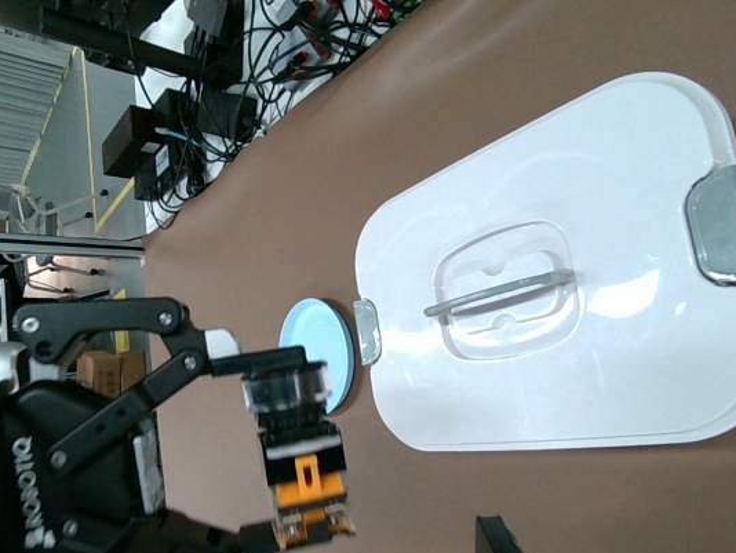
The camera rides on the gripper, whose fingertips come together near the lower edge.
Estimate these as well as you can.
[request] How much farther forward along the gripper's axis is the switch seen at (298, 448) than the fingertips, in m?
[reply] ~0.030 metres
